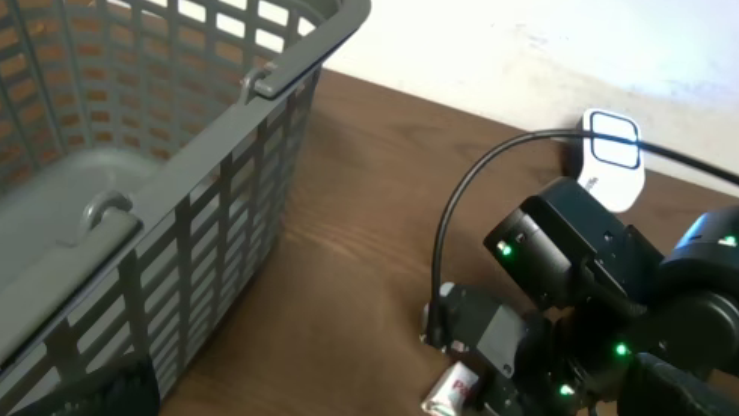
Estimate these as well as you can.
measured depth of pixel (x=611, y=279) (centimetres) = 26
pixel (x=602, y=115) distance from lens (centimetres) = 66
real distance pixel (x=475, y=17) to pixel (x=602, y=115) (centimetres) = 22
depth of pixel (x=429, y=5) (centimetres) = 67
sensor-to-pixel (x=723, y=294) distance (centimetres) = 22
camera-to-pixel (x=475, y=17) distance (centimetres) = 67
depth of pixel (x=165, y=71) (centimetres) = 44
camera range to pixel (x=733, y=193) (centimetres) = 74
